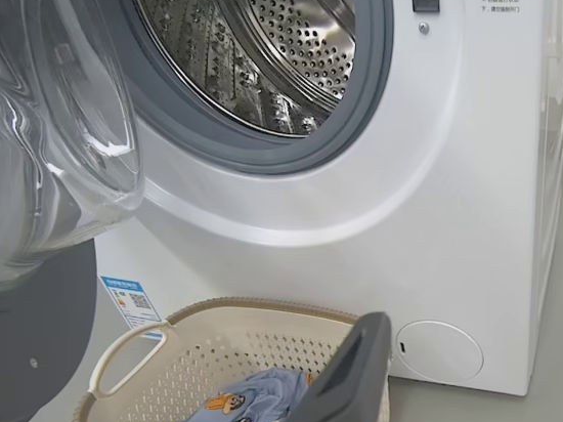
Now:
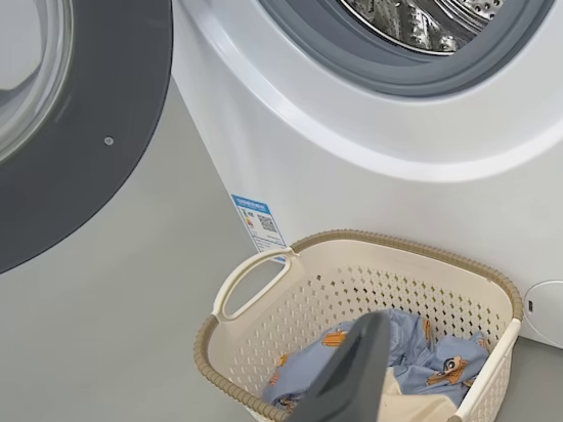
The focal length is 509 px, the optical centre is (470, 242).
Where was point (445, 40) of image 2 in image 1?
[307, 120]
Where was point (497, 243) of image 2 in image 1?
[364, 294]
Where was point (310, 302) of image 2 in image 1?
[190, 372]
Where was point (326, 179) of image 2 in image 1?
[199, 253]
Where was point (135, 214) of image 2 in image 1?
out of view
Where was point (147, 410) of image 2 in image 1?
out of view
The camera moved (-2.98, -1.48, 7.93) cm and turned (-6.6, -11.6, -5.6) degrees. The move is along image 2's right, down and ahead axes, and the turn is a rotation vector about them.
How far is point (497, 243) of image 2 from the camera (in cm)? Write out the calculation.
In image 1: (364, 294)
Lens distortion: small
With the camera's turn undone = (364, 294) rotated by (6.6, 11.6, 5.6) degrees = (467, 229)
Shift in x = 467 - 497 = -30 px
Pixels from centre = 467 - 470 = -3 px
Depth = (focal length * move right - pixels from centre * move ahead) / shift = (509 * (-2.98) - (-3) * 7.93) / (-30) = (-1516.82 - (-23.79)) / (-30) = -1493.03 / (-30) = 49.8 cm
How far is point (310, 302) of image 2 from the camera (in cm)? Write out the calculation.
In image 1: (190, 372)
Lens distortion: small
With the camera's turn undone = (190, 372) rotated by (6.6, 11.6, 5.6) degrees = (309, 283)
Shift in y = 283 - 302 = -19 px
Pixels from centre = 283 - 242 = 41 px
Depth = (focal length * move down - pixels from centre * move ahead) / shift = (509 * (-1.48) - 41 * 7.93) / (-19) = (-753.32 - 325.13) / (-19) = -1078.45 / (-19) = 56.8 cm
